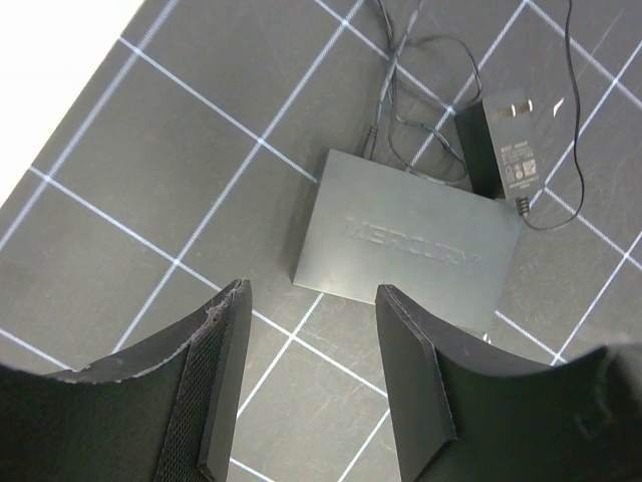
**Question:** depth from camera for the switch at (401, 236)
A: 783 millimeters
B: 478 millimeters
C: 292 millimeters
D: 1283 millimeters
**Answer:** C

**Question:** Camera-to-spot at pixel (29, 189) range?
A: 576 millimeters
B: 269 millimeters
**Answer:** B

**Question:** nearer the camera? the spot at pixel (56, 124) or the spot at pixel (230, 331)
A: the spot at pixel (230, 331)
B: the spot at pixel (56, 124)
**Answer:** A

